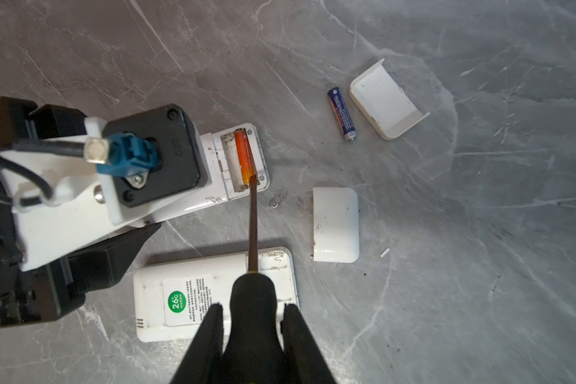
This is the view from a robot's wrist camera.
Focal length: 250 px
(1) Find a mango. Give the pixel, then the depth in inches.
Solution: I'd need a view that shows the mango, and this one doesn't.
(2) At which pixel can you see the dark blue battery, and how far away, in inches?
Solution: 341,113, 8.1 inches
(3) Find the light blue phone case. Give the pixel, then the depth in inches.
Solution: I can't answer that: there isn't a light blue phone case in the photo.
